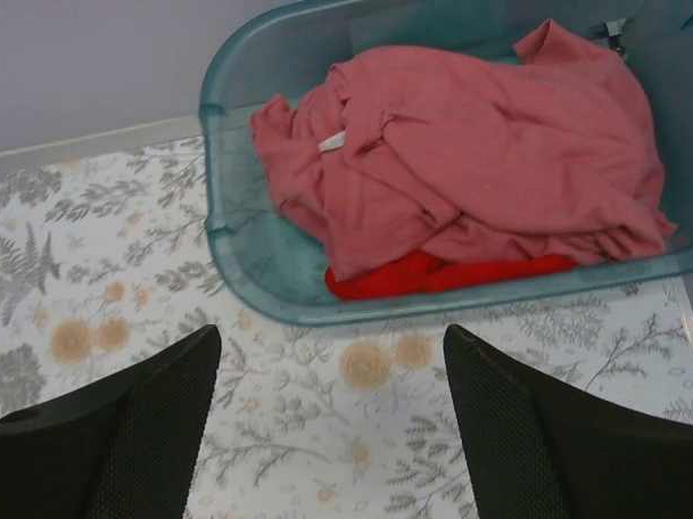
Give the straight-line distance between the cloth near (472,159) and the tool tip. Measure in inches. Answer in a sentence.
The fingertips are 8.0 inches from the cloth near (472,159).
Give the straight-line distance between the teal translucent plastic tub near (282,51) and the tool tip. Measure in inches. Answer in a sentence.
I estimate 11.3 inches.
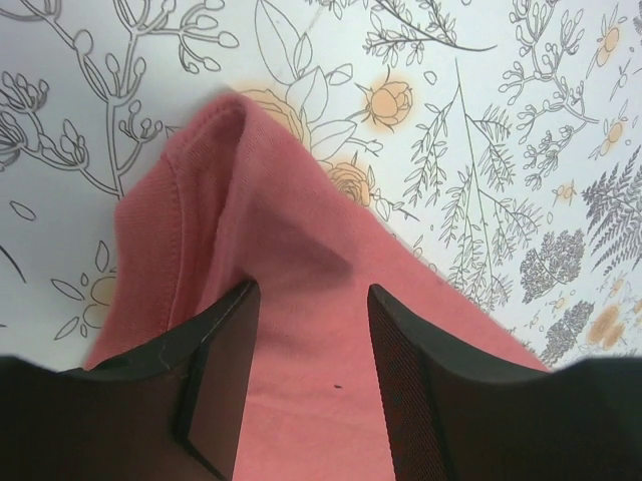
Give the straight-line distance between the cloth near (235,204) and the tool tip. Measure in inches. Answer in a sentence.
The fingertips are 1.8 inches from the cloth.
